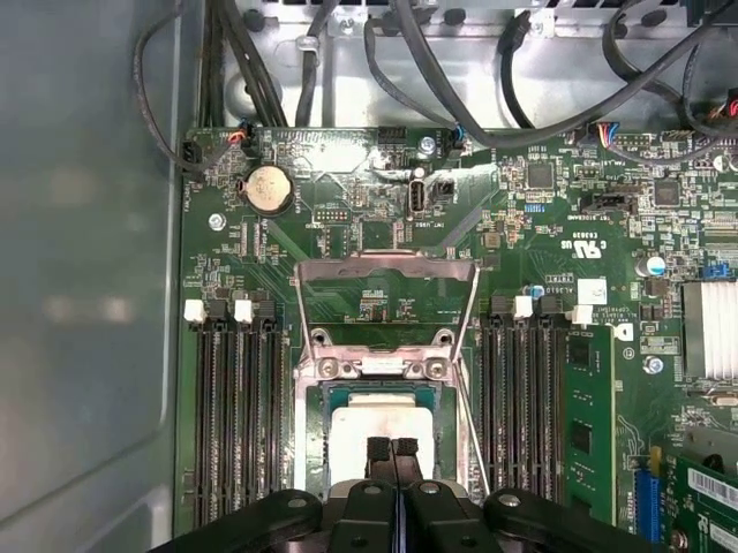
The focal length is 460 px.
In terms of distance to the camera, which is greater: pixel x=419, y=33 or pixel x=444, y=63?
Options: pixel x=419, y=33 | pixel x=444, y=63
pixel x=444, y=63
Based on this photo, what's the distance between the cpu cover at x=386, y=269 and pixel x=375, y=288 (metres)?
0.010 meters
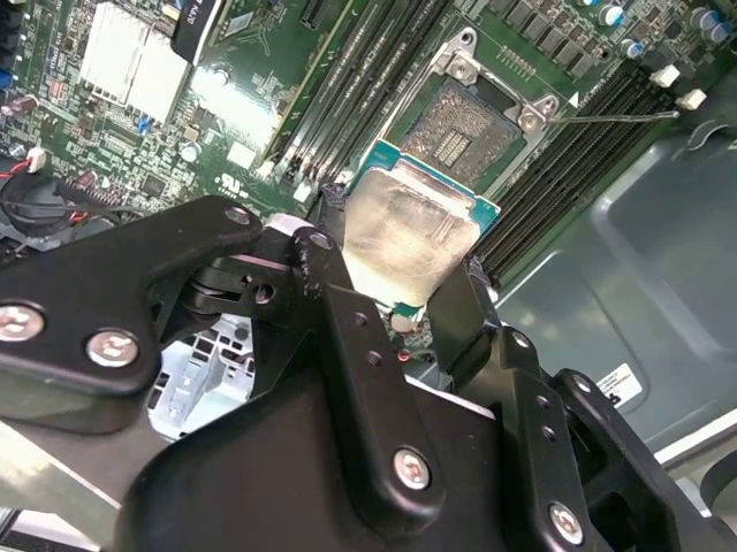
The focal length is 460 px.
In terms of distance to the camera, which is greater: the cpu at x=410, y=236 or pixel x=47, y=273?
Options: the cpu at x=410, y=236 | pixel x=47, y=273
the cpu at x=410, y=236
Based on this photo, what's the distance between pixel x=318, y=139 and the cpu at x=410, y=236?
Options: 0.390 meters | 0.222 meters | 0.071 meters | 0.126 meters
0.126 meters
